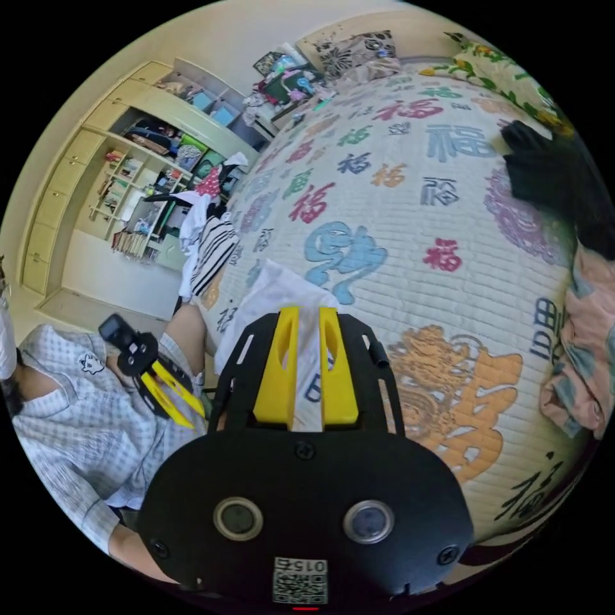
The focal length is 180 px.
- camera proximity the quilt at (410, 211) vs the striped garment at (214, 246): The quilt.
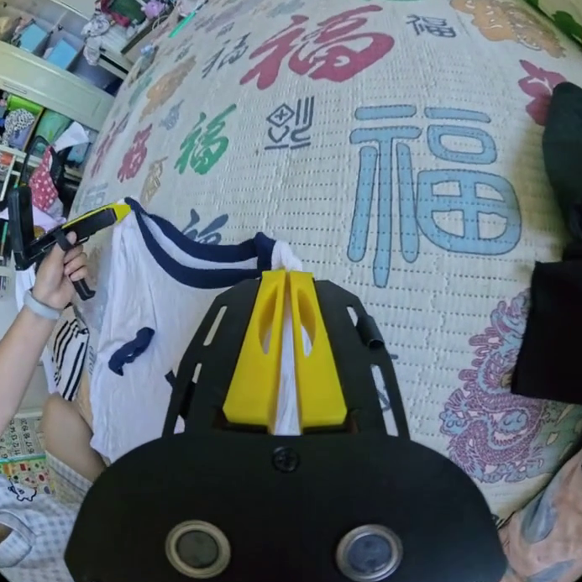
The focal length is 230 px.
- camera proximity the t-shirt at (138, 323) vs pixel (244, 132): Pixel (244, 132).
